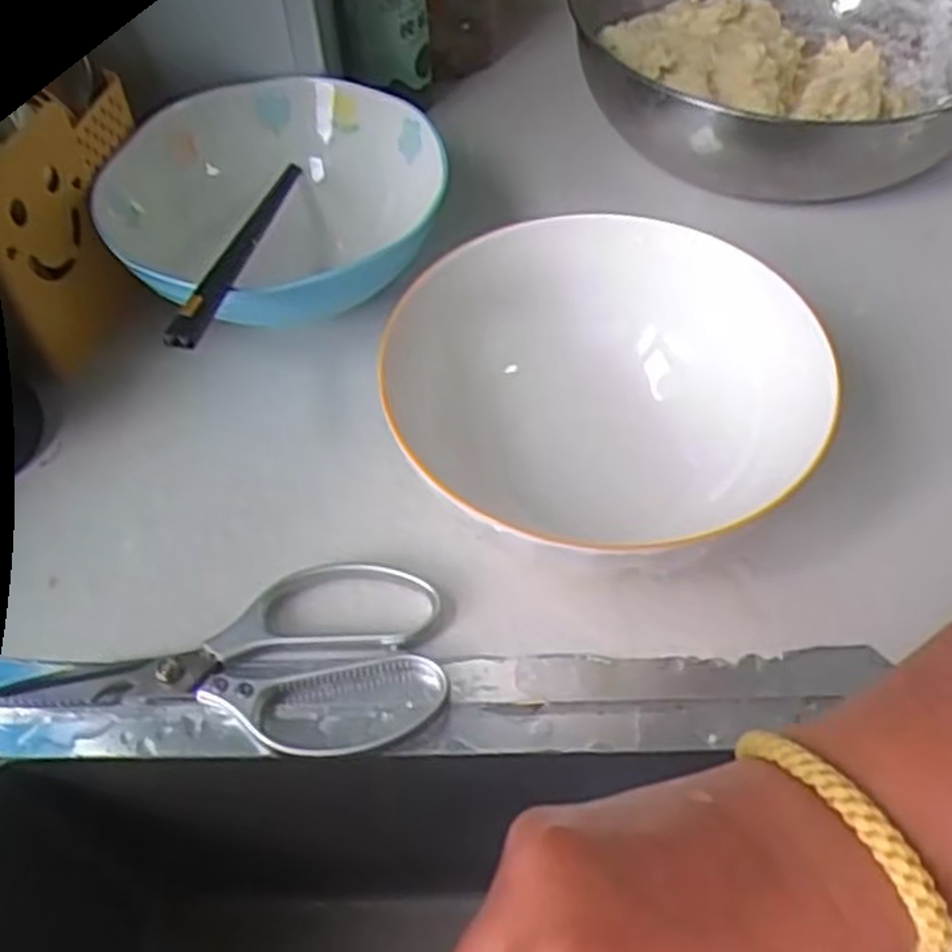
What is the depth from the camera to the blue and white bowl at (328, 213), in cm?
56.4
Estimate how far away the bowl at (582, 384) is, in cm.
44.9
